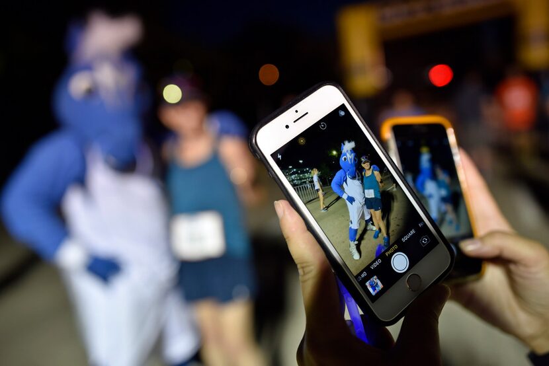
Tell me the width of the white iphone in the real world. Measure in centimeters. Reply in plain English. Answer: 6.3cm
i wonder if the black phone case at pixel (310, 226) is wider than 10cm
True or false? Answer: False
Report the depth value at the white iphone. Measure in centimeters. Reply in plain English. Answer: Close to 32.6cm.
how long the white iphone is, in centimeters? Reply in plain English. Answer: I'd say 13.6cm.
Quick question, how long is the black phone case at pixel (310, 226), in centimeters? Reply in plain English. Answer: 13.8cm or so.
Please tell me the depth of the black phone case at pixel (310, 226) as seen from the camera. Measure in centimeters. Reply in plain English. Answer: About 32.6cm from the camera.
